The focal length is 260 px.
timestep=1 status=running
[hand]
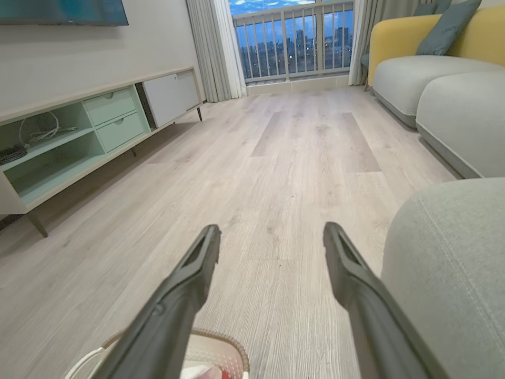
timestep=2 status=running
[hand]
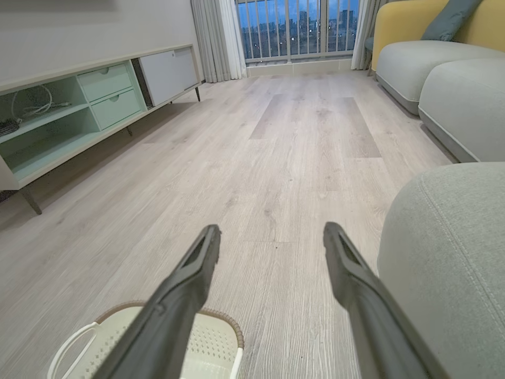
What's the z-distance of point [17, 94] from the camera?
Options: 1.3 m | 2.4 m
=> 1.3 m
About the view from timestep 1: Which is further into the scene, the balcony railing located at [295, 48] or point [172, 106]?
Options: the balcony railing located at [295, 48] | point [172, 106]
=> the balcony railing located at [295, 48]
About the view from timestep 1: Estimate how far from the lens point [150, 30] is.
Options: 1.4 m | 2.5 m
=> 2.5 m
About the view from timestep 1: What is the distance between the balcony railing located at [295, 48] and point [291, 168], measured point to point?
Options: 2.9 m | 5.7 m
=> 2.9 m
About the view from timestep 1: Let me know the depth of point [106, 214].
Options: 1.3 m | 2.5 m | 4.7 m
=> 1.3 m
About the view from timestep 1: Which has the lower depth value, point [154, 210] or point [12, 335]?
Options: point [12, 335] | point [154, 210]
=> point [12, 335]
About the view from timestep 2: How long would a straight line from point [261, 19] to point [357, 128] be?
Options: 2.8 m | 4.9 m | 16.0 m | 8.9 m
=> 2.8 m
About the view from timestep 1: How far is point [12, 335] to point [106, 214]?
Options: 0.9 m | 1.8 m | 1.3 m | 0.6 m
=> 0.6 m
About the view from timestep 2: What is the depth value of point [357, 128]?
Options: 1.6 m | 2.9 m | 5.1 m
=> 1.6 m
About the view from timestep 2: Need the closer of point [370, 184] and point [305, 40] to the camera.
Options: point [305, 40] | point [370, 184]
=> point [370, 184]
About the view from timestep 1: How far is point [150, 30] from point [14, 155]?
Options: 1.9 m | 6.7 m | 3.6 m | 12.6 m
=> 1.9 m
